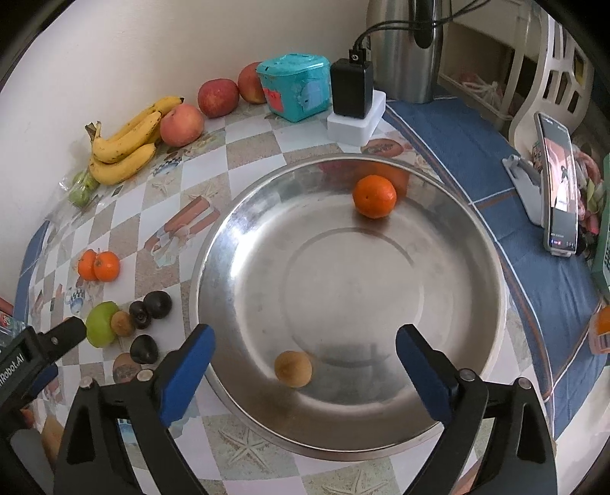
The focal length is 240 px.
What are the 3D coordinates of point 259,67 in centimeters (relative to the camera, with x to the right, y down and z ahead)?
(-6.0, -25.9, 22.8)

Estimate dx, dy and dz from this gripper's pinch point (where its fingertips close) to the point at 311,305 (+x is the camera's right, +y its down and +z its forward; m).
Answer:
(0.005, -0.003, 0.048)

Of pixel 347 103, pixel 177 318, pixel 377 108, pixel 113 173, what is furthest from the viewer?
pixel 113 173

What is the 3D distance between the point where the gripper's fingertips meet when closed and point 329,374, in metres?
0.053

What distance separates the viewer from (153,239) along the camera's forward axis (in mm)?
229

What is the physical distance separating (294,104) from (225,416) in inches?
13.62

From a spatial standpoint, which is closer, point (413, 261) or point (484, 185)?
point (413, 261)

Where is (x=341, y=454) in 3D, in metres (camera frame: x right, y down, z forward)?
(0.022, 0.112, 0.100)

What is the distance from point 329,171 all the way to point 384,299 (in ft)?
0.398

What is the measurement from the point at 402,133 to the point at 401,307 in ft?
0.733

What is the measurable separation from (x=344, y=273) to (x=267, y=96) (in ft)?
0.896

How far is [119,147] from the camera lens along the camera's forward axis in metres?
0.259

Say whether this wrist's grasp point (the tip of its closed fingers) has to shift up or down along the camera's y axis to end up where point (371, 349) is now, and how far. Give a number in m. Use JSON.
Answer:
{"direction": "down", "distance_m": 0.027}

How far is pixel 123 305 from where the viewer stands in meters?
0.199

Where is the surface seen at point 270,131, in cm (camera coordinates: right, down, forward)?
(-4.4, -17.7, 27.9)

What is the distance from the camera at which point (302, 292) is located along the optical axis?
18.2cm

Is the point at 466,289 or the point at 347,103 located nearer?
the point at 466,289

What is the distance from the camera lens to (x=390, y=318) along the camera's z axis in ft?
0.537

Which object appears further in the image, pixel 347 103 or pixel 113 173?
pixel 113 173

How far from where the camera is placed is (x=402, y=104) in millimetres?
282

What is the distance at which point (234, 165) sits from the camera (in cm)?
25.4

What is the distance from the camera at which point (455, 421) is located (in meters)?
0.045

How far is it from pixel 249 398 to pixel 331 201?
0.176 metres

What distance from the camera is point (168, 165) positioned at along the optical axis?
0.933 feet

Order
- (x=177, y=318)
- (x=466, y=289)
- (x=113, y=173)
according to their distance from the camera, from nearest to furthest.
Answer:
(x=466, y=289)
(x=177, y=318)
(x=113, y=173)

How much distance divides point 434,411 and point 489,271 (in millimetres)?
126

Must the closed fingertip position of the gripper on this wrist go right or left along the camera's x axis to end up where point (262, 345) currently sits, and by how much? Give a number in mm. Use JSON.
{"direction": "left", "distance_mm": 33}
